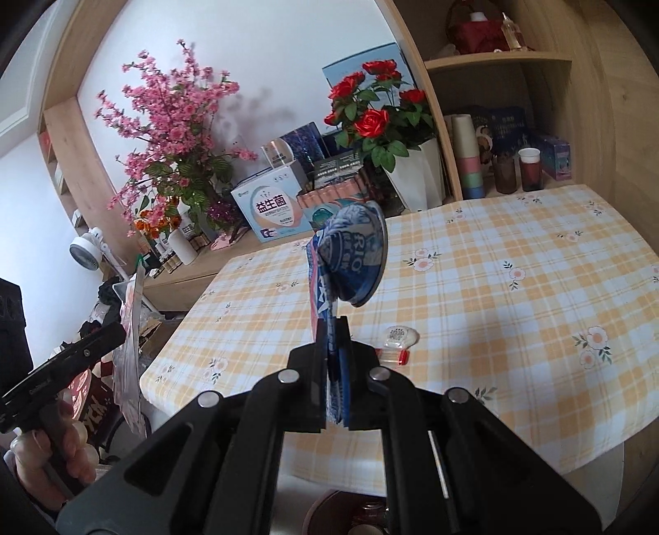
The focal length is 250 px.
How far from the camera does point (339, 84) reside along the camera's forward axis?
0.465 meters

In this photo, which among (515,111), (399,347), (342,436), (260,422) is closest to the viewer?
(260,422)

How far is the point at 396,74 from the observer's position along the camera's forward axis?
0.496 metres

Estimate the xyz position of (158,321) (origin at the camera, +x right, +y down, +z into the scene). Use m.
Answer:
(-0.846, 0.284, 1.020)

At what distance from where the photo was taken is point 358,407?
0.067 meters

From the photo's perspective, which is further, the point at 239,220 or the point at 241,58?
the point at 239,220

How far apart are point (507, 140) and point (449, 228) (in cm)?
49.0

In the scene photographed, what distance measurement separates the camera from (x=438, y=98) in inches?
26.52

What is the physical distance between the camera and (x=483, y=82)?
573mm

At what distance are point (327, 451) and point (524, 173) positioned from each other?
750 millimetres

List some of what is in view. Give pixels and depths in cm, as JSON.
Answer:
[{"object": "table", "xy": [514, 263], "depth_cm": 34.8}, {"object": "crushed can", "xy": [350, 259], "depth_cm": 12.0}]

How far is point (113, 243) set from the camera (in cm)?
144.5

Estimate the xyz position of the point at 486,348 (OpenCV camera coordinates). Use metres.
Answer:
(0.200, 0.109, 0.268)

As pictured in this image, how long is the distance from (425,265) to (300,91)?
0.822 metres

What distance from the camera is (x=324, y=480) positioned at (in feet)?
0.726

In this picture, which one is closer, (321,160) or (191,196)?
(321,160)

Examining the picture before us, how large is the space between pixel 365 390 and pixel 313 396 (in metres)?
0.017

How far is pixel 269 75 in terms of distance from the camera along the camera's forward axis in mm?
792
